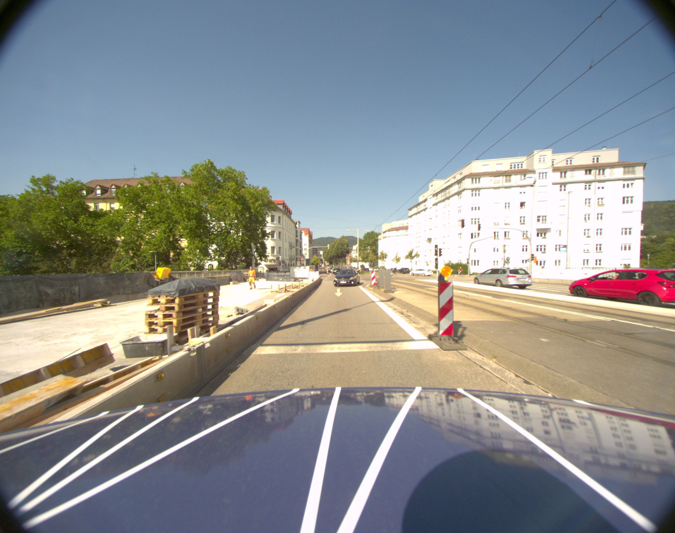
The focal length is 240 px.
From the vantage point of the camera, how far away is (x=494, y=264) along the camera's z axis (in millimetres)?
47621

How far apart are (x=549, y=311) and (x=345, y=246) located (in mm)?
54573

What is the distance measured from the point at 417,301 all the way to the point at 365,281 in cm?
1478

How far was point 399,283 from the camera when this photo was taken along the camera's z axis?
21.3 m

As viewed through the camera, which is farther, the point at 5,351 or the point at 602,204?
the point at 602,204

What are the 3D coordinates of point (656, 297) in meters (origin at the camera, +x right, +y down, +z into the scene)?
(11.55, 1.02, 8.61)

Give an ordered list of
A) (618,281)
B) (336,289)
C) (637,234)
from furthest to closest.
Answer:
(637,234) > (336,289) > (618,281)

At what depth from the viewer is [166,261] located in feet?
114

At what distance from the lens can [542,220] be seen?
4545 cm

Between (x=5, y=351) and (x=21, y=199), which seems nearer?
(x=5, y=351)

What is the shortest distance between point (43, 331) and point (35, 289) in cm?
376

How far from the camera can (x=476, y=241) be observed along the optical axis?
4787 centimetres

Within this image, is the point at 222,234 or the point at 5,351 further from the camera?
the point at 222,234

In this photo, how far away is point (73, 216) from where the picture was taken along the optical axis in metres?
38.1

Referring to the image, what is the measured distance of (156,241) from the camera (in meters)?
31.5

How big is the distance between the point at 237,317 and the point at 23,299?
25.0 feet

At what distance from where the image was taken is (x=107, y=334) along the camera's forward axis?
665 cm

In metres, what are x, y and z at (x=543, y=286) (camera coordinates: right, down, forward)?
(17.18, 1.43, 19.91)

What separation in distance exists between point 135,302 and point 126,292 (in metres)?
0.96

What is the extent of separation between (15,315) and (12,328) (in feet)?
6.64

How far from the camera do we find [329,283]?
25.4 m

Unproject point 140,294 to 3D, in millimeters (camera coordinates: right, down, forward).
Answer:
(-11337, 1462, 13568)

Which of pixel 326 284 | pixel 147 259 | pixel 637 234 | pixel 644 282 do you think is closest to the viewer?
pixel 644 282
